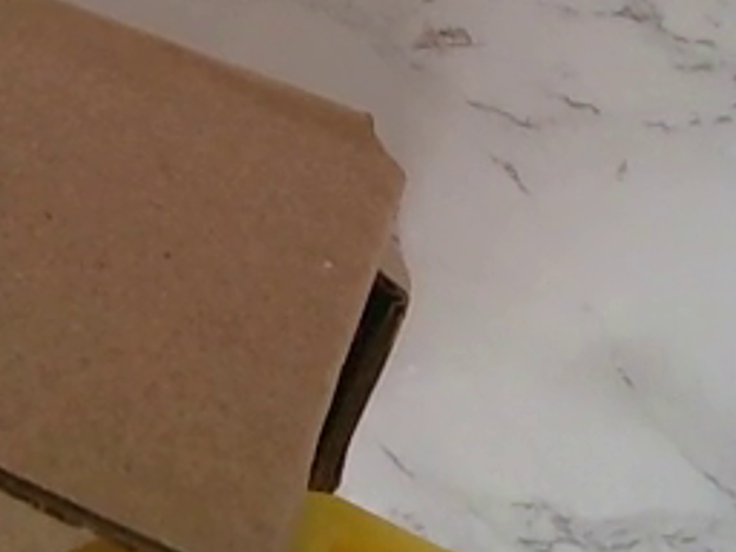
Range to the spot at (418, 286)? Around 26.2 cm
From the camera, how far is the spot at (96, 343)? Around 7.1 cm
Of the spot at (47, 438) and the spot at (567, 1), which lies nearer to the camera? The spot at (47, 438)
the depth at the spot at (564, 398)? Around 26.4 cm
